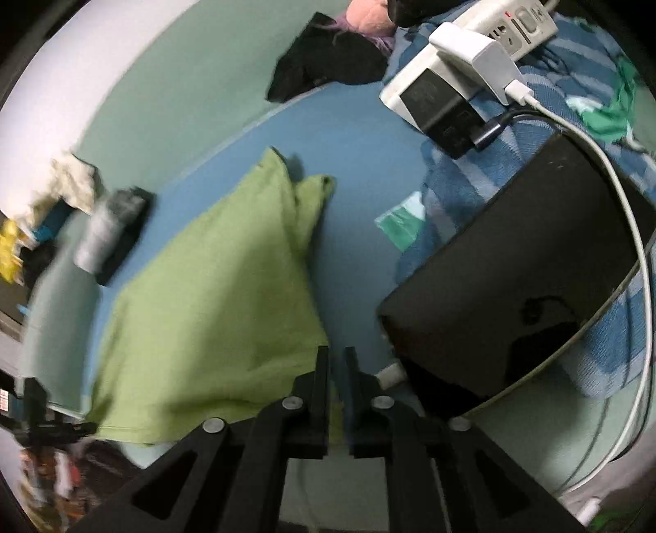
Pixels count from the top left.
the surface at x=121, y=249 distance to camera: 47.4 cm
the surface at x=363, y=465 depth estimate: 14.9 cm
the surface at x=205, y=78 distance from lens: 37.6 cm
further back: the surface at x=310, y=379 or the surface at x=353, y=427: the surface at x=310, y=379
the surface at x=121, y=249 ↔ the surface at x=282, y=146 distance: 46.8 cm
